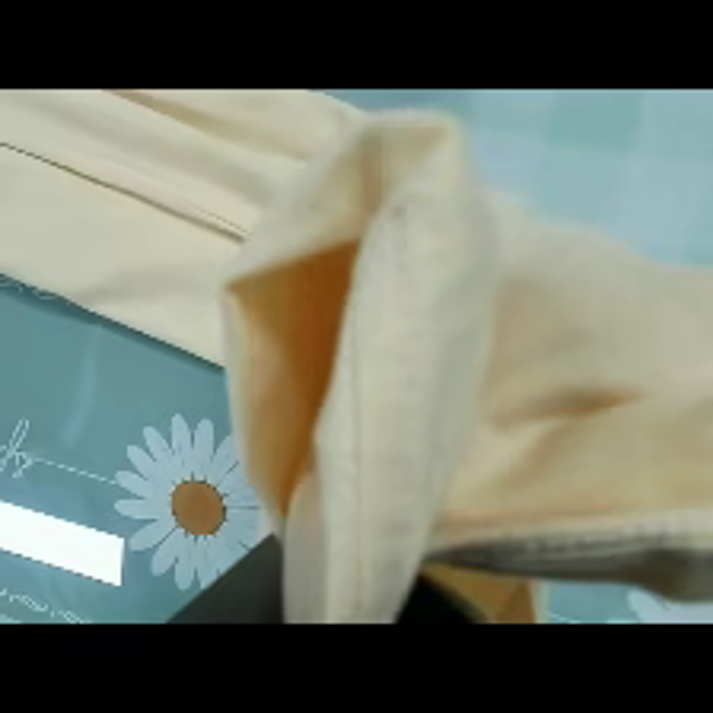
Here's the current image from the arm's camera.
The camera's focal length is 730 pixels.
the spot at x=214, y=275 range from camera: 434 millimeters
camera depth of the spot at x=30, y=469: 509 millimeters
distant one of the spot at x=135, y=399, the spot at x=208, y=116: The spot at x=135, y=399
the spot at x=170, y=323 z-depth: 449 millimeters
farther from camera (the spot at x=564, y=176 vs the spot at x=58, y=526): The spot at x=58, y=526
